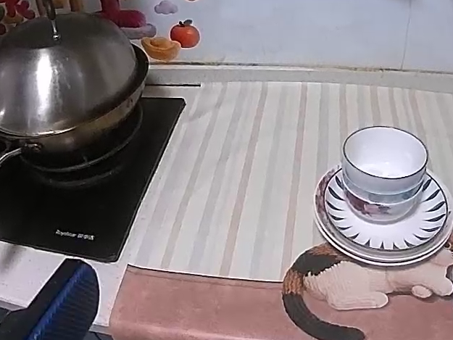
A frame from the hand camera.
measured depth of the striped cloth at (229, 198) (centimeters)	68
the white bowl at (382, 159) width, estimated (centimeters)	11
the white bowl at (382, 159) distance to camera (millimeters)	581
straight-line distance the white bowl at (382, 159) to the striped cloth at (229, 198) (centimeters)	24
